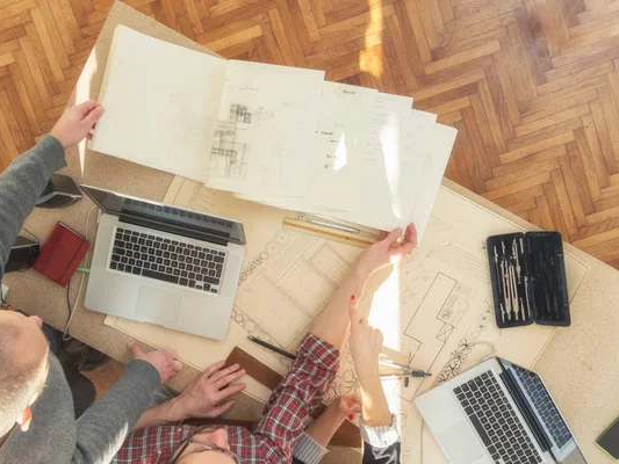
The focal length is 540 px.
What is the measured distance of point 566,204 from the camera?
134 cm

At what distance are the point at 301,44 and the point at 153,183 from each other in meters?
0.53

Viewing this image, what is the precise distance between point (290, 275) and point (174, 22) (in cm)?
74

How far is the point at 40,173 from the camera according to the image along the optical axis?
1.10m

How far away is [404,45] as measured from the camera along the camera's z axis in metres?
1.39

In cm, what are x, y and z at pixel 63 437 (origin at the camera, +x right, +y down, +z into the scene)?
(-43, 36, 93)

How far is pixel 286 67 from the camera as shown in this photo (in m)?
1.27

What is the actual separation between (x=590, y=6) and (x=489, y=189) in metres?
0.54

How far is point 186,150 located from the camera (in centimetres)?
126

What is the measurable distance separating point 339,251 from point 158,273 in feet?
1.39

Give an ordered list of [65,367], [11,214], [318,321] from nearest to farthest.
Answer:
[11,214] < [318,321] < [65,367]

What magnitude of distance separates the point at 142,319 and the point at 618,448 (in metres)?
1.12

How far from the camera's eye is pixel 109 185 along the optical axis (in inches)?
50.4

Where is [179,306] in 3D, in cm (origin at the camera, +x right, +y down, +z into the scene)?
(-30, 17, 124)

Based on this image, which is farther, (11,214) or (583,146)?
(583,146)

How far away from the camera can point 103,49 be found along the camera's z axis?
129 cm

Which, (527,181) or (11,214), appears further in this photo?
(527,181)

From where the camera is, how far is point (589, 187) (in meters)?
1.34

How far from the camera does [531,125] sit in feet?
4.45

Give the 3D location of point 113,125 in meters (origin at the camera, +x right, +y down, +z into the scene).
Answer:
(-0.46, -0.25, 1.24)

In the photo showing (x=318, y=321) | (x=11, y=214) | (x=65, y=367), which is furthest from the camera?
(x=65, y=367)

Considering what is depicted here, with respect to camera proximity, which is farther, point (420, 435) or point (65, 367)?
point (65, 367)

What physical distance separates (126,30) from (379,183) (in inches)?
27.3
